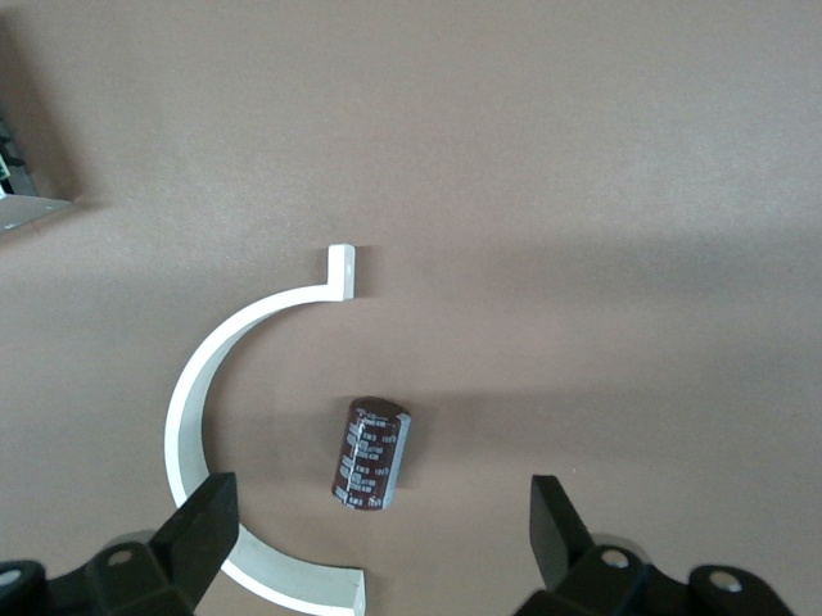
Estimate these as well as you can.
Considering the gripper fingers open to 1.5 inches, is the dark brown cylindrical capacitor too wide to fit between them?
No.
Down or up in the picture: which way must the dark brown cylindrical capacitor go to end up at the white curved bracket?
Down.
